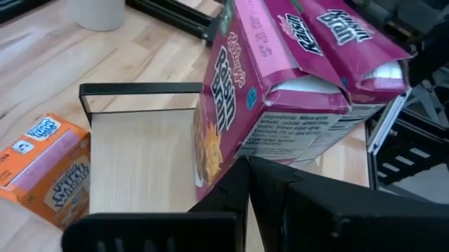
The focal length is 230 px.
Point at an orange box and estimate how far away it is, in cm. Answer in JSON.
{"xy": [45, 171], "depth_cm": 17.7}
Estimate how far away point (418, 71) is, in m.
0.462
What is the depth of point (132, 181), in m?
0.165
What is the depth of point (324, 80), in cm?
9.8
